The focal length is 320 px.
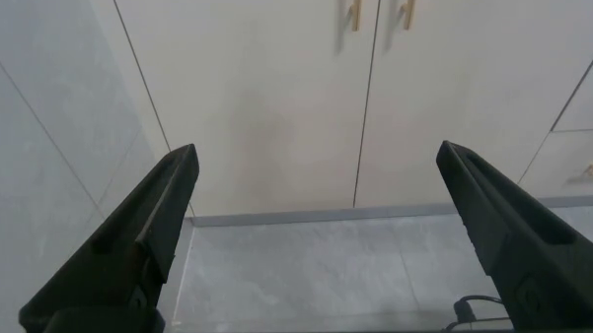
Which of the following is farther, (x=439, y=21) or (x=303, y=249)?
(x=303, y=249)

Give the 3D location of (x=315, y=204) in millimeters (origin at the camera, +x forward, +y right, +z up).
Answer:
(791, 45, -94)

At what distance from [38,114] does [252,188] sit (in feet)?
1.398

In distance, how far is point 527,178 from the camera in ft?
2.562

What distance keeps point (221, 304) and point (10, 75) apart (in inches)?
23.41

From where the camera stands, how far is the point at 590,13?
20.70 inches

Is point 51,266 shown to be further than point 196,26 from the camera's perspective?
No

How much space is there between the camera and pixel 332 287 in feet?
2.538

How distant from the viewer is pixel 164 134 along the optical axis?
0.628 metres

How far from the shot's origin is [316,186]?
2.456 ft

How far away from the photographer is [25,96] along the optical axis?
1.229 feet

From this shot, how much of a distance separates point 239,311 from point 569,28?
84.6 cm

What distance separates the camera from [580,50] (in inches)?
22.36

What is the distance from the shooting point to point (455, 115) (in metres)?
0.643

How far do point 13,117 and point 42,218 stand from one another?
124mm

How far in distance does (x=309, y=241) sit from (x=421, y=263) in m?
0.294

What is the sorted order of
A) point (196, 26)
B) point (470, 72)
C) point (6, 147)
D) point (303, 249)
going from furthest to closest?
1. point (303, 249)
2. point (470, 72)
3. point (196, 26)
4. point (6, 147)

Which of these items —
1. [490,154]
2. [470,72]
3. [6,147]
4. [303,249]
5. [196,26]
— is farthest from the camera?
[303,249]

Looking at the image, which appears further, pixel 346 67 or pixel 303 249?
pixel 303 249

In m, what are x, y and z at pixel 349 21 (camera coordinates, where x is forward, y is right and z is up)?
(0.508, 0.084, 0.230)

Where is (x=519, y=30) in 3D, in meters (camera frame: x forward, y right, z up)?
(0.536, 0.374, 0.230)

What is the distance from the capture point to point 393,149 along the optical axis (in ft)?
2.268

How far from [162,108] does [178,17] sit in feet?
0.563
